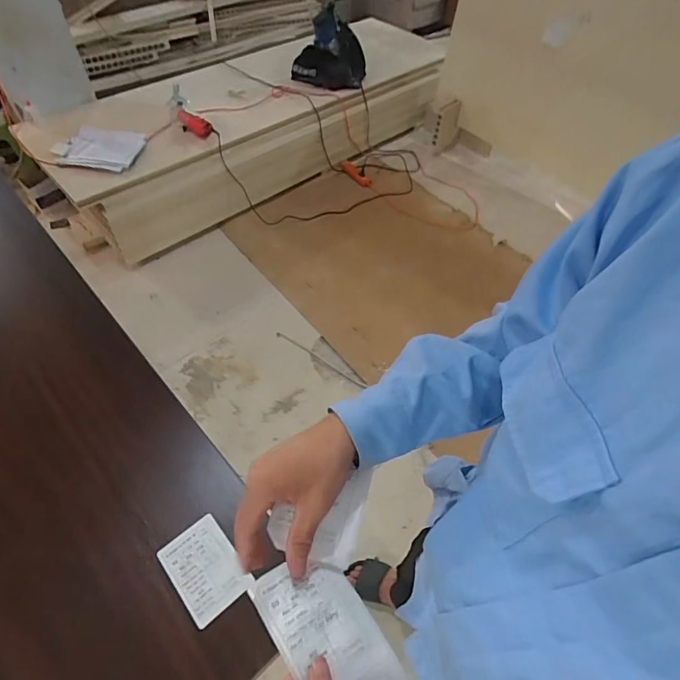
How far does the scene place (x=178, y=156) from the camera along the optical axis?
231.4 centimetres

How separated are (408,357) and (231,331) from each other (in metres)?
1.472

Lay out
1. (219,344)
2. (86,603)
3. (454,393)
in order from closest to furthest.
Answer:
(454,393) → (86,603) → (219,344)

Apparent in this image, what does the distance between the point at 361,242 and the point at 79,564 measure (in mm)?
1866

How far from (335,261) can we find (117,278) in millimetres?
991

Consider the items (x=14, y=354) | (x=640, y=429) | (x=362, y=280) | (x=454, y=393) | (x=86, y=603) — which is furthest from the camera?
(x=362, y=280)

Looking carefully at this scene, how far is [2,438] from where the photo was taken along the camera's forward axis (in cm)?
64.5

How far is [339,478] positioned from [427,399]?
0.361 feet

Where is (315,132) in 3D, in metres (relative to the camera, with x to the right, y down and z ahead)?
(-0.127, -1.092, 2.345)

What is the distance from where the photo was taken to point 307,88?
7.520ft

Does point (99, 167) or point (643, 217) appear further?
point (99, 167)

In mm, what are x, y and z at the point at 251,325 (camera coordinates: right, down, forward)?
(-371, -59, 1868)

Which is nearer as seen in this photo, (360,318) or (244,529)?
(244,529)

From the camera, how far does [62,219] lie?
2201 mm

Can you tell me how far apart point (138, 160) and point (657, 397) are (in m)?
2.452

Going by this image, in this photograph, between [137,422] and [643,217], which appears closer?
[643,217]

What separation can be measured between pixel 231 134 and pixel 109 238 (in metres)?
0.813

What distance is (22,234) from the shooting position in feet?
2.880

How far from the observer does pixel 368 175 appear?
258.2 centimetres

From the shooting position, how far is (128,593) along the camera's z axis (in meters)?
0.528

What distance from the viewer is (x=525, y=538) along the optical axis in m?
0.318

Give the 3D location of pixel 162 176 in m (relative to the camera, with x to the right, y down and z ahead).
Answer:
(-0.749, -0.688, 1.872)

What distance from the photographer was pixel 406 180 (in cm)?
253.1
